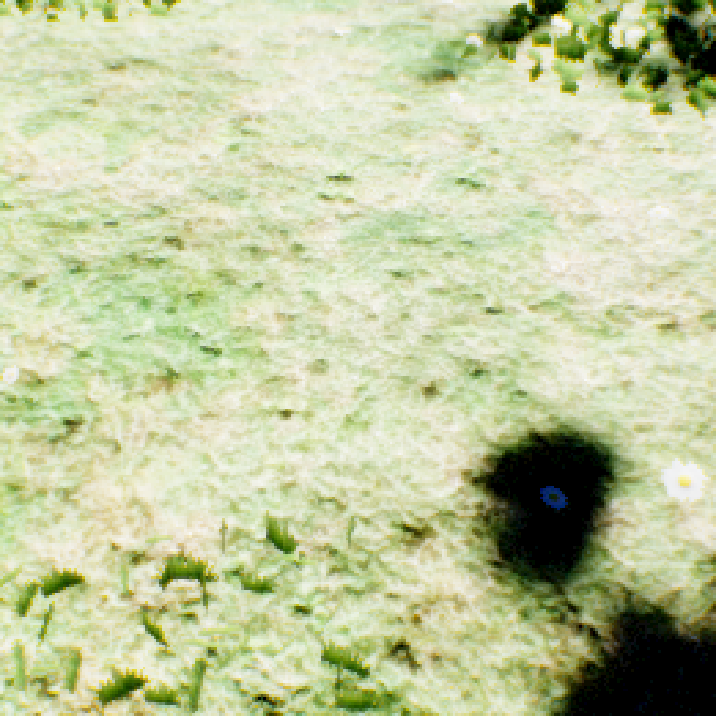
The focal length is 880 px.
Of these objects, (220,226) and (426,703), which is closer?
(426,703)

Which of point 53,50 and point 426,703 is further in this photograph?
point 53,50

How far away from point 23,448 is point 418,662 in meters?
1.14

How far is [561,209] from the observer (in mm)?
2970

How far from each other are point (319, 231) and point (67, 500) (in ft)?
3.91

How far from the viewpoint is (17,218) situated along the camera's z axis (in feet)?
9.38

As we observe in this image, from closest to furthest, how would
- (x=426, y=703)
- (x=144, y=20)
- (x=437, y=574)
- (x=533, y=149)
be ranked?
1. (x=426, y=703)
2. (x=437, y=574)
3. (x=533, y=149)
4. (x=144, y=20)

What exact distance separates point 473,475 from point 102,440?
965 millimetres

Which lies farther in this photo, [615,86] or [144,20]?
[144,20]

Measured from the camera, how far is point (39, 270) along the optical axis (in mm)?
2685

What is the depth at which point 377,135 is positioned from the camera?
3.27m

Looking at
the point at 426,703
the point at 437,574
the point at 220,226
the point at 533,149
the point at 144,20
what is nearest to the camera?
the point at 426,703

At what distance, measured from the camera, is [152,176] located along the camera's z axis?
3.05 m

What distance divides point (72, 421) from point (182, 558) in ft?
1.89

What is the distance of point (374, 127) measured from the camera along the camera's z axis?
3.32 metres

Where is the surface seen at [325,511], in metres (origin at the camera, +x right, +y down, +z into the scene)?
(-0.09, 0.37, 2.16)

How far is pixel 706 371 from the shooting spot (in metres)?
2.46

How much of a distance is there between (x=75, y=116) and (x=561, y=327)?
6.66ft

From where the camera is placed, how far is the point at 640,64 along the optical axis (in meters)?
3.73

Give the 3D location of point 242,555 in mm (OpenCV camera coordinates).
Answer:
(-276, 461, 2075)

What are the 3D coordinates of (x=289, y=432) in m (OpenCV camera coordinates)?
(-0.19, 0.19, 2.31)

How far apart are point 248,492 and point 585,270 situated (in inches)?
50.4

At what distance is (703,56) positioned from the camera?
12.1ft
